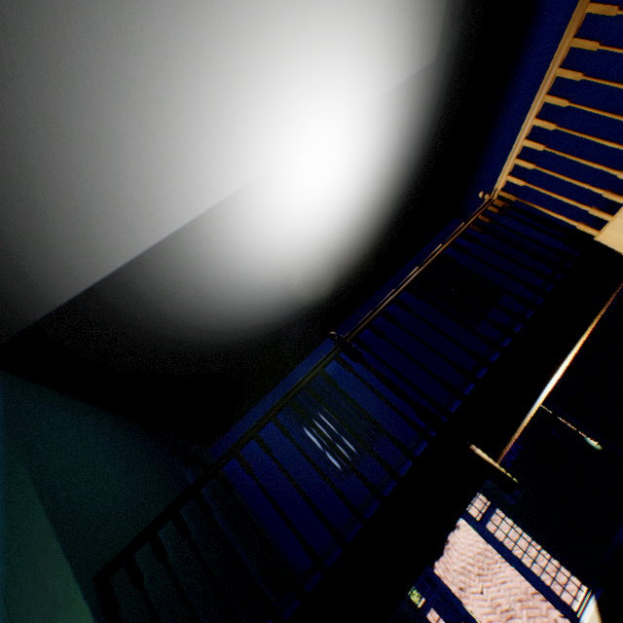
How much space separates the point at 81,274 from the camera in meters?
2.92

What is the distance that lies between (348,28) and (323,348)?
6.27 metres

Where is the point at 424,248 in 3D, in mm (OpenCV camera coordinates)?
(3479, -1926, 9555)

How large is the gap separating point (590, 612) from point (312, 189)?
8.14 meters

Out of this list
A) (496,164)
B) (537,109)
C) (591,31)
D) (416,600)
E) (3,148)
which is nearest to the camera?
(3,148)

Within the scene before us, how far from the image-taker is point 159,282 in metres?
3.58

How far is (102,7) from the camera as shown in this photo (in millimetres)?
2033

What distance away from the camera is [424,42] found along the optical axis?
434cm

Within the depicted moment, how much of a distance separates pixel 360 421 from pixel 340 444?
25.7 inches

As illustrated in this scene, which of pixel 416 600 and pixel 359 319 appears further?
pixel 416 600

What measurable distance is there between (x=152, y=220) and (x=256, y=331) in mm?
2909

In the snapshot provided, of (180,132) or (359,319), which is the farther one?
(359,319)

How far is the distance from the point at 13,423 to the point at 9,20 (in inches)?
109

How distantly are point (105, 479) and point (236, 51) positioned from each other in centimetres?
414

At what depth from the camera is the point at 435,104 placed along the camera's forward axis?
5430 mm

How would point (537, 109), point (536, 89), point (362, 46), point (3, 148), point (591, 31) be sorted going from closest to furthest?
point (3, 148), point (537, 109), point (362, 46), point (591, 31), point (536, 89)

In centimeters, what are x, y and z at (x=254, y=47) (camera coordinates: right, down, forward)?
(-52, -239, 282)

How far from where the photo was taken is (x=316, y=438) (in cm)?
683

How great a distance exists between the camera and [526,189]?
795 centimetres

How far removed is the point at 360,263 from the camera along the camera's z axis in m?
7.06

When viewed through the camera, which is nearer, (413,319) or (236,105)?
(236,105)

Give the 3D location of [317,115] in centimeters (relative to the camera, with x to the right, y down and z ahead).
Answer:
(8, -238, 377)

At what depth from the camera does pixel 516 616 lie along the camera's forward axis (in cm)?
665
